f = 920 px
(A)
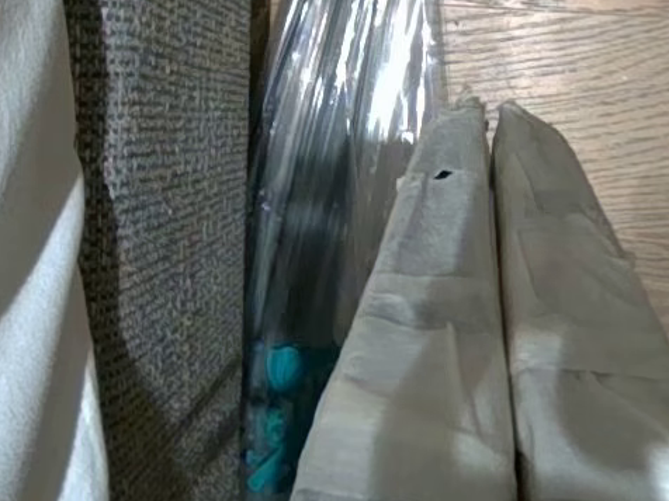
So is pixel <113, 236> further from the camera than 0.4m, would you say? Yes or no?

No.

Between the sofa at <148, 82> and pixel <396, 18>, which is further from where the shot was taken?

Pixel <396, 18>.

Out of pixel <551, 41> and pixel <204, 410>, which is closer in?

Pixel <204, 410>.

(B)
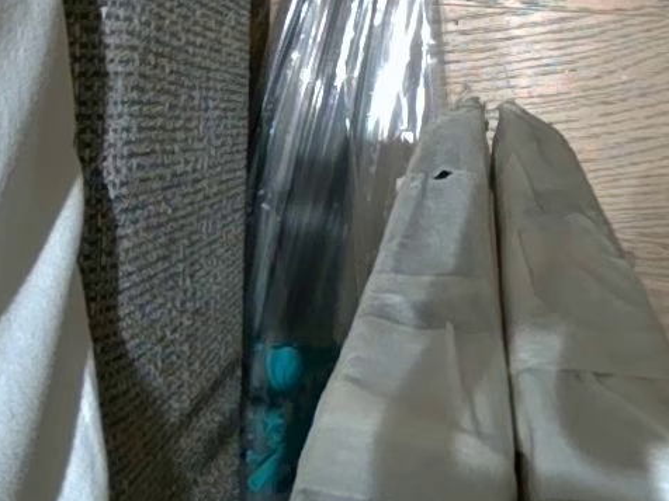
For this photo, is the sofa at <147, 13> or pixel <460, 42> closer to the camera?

The sofa at <147, 13>.

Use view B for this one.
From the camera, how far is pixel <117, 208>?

0.27m.

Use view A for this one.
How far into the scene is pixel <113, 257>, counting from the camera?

0.27m.

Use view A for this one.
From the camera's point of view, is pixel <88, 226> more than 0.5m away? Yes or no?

No.

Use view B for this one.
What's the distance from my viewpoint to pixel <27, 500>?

0.21m.

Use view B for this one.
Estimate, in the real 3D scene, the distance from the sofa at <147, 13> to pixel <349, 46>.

0.25m.

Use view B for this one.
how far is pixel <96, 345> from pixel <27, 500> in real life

0.05m.

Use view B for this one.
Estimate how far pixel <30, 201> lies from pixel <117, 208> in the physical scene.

0.06m.

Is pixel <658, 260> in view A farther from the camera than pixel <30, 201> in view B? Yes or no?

Yes.

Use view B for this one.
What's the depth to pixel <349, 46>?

0.51m.

